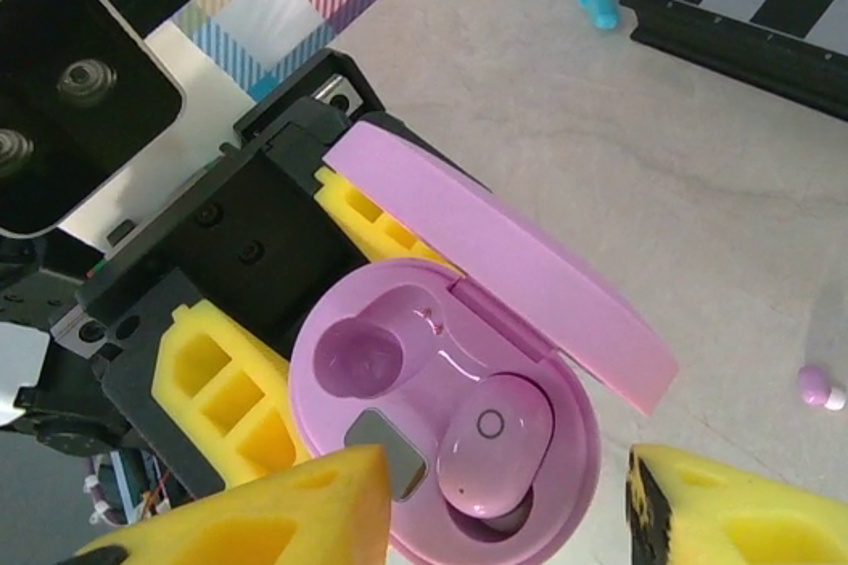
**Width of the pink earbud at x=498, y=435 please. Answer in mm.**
16 millimeters

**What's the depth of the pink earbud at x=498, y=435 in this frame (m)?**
0.094 meters

